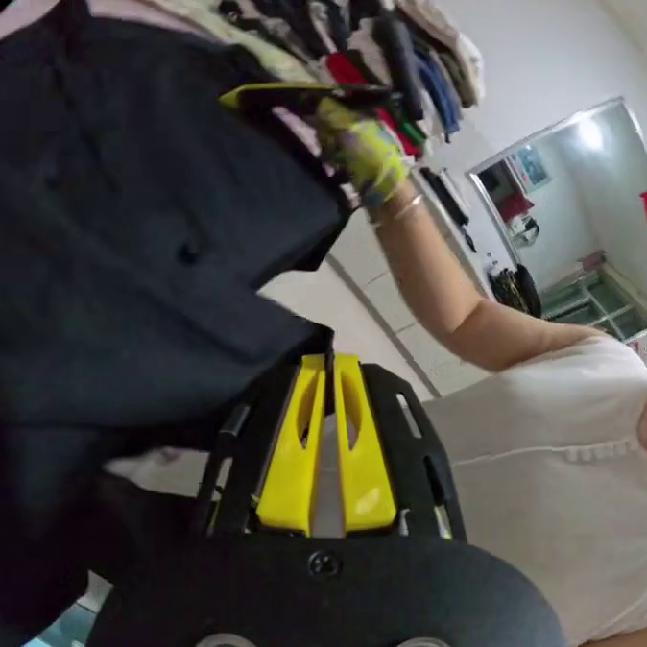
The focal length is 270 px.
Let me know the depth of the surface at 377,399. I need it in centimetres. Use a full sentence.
The surface at 377,399 lies at roughly 9.2cm from the camera.

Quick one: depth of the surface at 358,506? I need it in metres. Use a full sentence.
The surface at 358,506 lies at roughly 0.059m from the camera.

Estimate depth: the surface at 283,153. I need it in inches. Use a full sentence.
The z-distance from the camera to the surface at 283,153 is 8.4in.

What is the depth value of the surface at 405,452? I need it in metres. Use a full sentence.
The distance from the camera to the surface at 405,452 is 0.072m.

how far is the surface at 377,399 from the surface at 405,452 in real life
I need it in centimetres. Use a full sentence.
distance from the surface at 405,452 to the surface at 377,399 is roughly 2.3cm

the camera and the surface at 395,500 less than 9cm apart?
Yes

